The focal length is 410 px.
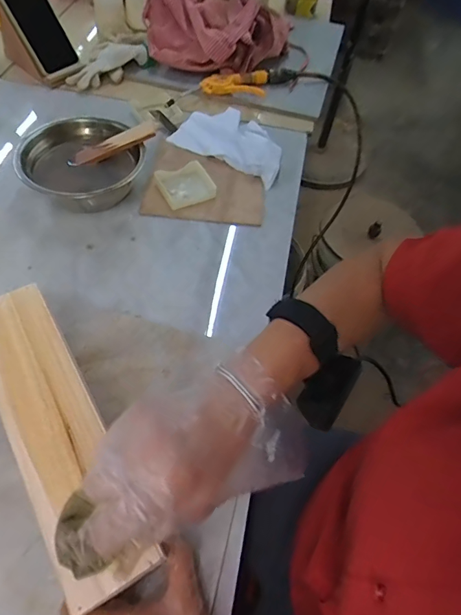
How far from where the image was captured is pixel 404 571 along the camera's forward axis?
246 millimetres

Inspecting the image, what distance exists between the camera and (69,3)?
1.001 metres

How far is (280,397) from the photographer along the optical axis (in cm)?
29.2

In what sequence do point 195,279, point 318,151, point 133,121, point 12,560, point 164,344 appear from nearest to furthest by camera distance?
1. point 12,560
2. point 164,344
3. point 195,279
4. point 133,121
5. point 318,151

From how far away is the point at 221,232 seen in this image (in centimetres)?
60.4

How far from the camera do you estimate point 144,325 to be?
19.47 inches

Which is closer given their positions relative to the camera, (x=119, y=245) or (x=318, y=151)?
(x=119, y=245)

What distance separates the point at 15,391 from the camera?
0.332m

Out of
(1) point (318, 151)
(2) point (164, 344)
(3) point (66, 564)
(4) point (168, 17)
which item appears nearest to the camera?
(3) point (66, 564)

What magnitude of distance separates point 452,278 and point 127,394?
1.083 ft

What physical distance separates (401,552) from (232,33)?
0.864 metres

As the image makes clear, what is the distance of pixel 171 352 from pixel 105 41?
74.6 centimetres

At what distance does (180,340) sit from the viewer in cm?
48.8

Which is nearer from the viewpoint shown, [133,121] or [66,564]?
[66,564]

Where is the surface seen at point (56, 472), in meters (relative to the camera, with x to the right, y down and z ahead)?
(-0.128, 0.122, 0.302)

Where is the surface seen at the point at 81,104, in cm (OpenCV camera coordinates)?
(-27.4, -37.5, 75.5)

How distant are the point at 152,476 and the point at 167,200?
46.6cm

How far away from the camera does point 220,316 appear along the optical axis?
505mm

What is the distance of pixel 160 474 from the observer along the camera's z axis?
0.240 m

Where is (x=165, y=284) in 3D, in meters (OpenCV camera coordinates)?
(-0.087, -0.031, 0.546)

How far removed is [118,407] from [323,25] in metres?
1.091

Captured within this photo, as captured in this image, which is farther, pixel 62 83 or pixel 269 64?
pixel 269 64

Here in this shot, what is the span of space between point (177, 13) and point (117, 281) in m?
0.589
